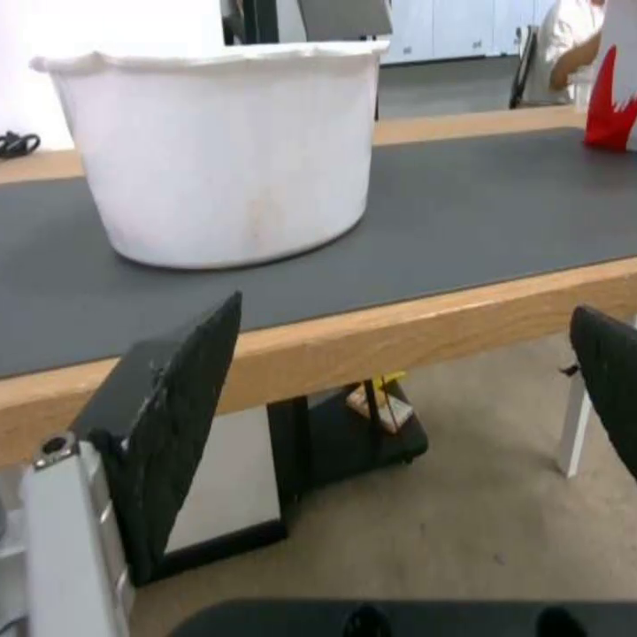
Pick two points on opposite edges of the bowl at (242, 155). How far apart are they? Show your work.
True size ≈ 18.4 cm
Opposite edges: (81, 163), (370, 150)
Size in the image = √((370 − 81)² + (163 − 150)²) = 289 px
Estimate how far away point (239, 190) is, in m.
0.250
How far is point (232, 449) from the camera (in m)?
1.013
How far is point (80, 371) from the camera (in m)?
0.204
